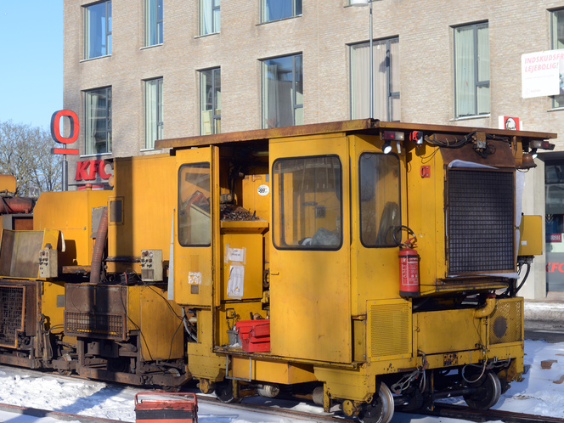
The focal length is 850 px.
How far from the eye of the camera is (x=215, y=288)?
30.9 feet

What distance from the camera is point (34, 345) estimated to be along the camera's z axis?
487 inches

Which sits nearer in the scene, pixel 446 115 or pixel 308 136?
pixel 308 136

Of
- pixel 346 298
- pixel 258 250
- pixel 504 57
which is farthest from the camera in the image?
pixel 504 57

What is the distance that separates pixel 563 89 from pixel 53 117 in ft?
61.9

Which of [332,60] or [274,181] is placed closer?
[274,181]

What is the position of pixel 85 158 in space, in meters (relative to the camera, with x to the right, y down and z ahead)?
(-8.47, -2.29, 36.20)

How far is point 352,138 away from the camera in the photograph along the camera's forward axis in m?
8.04

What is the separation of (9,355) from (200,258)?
5106 millimetres

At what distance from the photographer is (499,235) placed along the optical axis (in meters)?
8.83

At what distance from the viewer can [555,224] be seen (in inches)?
1057

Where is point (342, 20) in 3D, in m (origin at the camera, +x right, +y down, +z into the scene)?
(1.95, -6.14, 27.31)

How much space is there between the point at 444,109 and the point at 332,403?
59.4 ft

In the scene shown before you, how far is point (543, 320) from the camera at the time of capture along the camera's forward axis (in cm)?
1981

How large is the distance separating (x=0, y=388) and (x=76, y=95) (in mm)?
26989

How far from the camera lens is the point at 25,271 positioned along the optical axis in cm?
1262

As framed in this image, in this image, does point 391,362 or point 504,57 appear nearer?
point 391,362

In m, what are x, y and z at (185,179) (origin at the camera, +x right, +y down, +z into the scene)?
(-1.11, -0.37, 9.73)

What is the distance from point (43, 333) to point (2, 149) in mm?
46921

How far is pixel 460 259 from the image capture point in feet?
27.7

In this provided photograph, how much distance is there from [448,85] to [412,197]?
1754 centimetres

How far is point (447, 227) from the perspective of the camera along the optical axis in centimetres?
829

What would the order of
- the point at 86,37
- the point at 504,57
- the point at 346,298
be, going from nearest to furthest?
the point at 346,298
the point at 504,57
the point at 86,37
